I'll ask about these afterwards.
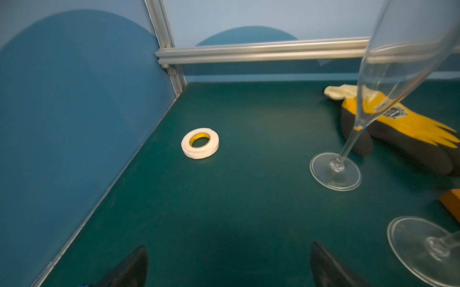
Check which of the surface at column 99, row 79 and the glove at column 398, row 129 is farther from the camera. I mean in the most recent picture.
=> the surface at column 99, row 79
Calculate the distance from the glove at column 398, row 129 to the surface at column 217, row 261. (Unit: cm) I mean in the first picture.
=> 32.4 cm
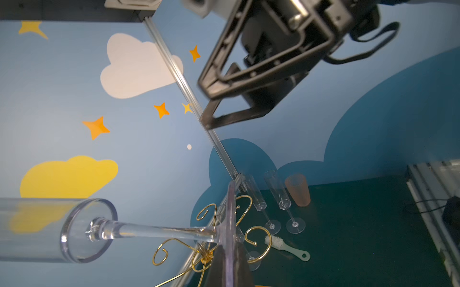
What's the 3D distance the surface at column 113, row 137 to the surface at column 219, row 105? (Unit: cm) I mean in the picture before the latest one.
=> 24.4 cm
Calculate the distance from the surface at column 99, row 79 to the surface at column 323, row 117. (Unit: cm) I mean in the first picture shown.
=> 45.2 cm
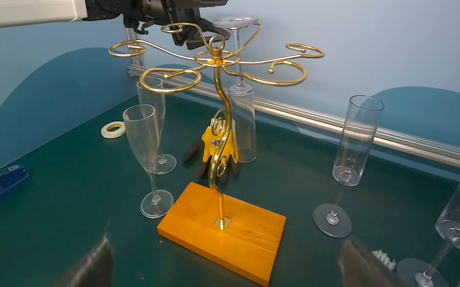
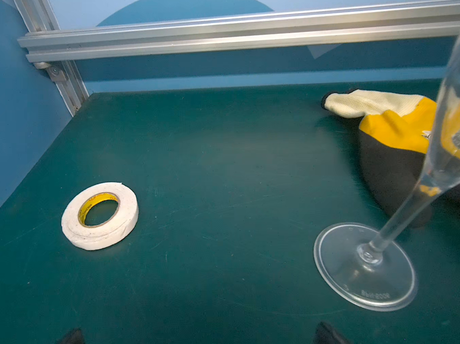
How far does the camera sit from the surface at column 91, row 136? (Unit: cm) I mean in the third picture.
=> 73.2 cm
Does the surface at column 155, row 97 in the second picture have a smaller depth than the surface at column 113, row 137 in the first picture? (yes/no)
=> no
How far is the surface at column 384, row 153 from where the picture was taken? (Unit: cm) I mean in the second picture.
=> 59.1 cm
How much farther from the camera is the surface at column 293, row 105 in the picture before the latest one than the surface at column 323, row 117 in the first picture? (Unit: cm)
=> 39.6 cm
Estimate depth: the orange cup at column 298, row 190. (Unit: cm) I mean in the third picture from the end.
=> 63.7 cm
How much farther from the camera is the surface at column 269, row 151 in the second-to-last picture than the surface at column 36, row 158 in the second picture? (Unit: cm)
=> 27.4 cm
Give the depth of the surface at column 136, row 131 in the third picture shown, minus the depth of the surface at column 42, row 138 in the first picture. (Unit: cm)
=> 17.2 cm
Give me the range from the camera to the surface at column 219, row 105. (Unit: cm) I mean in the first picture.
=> 40.4 cm
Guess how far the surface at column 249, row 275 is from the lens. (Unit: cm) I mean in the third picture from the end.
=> 6.9 cm
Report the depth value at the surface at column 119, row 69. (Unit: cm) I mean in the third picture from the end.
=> 59.4 cm
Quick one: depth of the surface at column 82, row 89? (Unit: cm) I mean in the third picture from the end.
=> 49.9 cm
